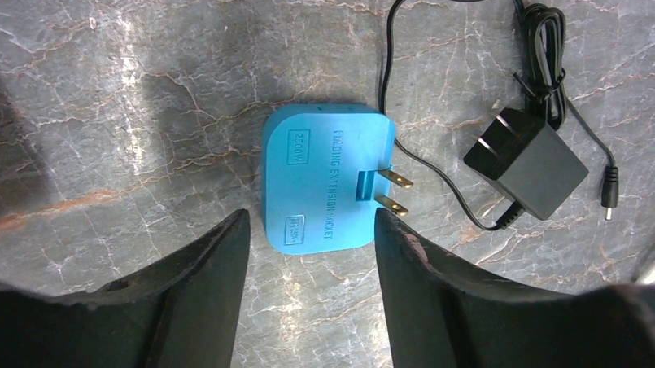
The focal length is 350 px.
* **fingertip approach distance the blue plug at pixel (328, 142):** 2 centimeters
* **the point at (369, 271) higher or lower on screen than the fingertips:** lower
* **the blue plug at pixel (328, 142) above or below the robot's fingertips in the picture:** above
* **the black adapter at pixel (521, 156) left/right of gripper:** right
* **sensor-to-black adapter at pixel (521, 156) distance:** 16 centimeters
